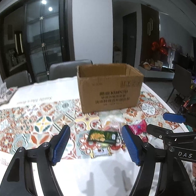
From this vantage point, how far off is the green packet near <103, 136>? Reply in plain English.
The green packet near <103, 136> appears at a camera distance of 25.5 centimeters.
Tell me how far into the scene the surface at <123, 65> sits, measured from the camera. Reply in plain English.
Judging by eye, the surface at <123, 65> is 40.8 centimeters from the camera.
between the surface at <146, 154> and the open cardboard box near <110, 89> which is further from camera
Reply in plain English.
Comparing how far the surface at <146, 154> and the open cardboard box near <110, 89> are from the camera, the farther is the open cardboard box near <110, 89>.
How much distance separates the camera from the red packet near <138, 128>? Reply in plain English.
Seen from the camera, the red packet near <138, 128> lies at a depth of 26.6 centimeters.
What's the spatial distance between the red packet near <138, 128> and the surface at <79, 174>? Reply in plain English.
Measured in 3D, the distance from the red packet near <138, 128> to the surface at <79, 174> is 22.5 centimeters.
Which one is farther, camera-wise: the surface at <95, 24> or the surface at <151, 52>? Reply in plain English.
Out of the surface at <95, 24> and the surface at <151, 52>, the one further from the camera is the surface at <151, 52>.
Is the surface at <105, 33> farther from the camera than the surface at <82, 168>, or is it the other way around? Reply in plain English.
Checking the surface at <105, 33> against the surface at <82, 168>, the farther from the camera turns out to be the surface at <105, 33>.
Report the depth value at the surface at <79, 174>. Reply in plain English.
The estimated depth of the surface at <79, 174> from the camera is 17.2 centimeters.
